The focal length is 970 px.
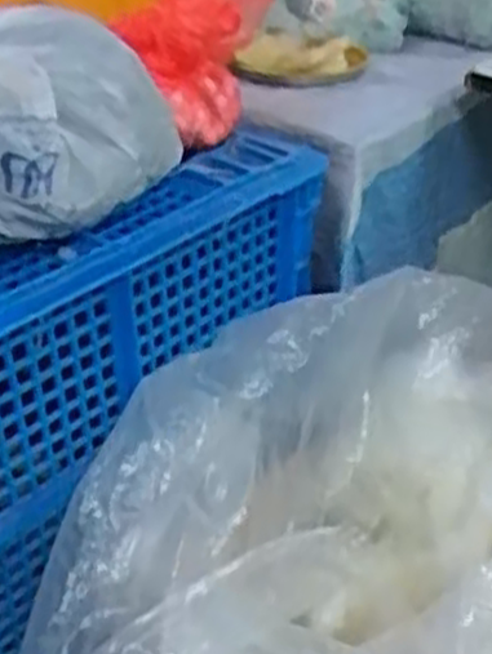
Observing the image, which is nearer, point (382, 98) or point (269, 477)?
point (269, 477)

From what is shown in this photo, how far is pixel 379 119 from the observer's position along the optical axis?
0.851 meters

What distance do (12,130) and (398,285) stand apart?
1.114 ft

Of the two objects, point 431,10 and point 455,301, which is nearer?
point 455,301

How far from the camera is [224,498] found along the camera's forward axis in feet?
2.115

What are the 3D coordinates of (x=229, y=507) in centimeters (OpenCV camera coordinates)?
(-1.1, 12.2, 65.0)

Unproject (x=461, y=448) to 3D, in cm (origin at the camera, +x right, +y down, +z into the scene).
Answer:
(17.3, 9.8, 77.1)

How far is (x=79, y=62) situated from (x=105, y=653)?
13.93 inches

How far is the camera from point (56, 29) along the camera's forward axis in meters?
0.596

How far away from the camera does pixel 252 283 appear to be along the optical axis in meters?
0.753

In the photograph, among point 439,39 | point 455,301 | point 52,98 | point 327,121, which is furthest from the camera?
point 439,39

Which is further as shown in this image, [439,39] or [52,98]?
[439,39]

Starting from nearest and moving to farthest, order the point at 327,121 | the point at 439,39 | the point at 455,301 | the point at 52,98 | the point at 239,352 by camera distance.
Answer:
the point at 52,98, the point at 239,352, the point at 455,301, the point at 327,121, the point at 439,39

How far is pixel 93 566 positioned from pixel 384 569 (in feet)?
0.923

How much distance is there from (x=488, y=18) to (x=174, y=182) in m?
0.421

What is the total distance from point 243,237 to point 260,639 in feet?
0.938

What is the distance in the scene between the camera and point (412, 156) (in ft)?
2.546

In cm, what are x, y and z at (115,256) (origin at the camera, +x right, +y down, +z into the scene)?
(-8.4, -4.5, 62.9)

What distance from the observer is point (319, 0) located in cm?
92.5

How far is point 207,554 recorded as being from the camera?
641 mm

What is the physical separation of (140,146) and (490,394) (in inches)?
12.76

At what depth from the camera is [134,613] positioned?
0.601 meters

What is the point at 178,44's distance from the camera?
2.321 feet
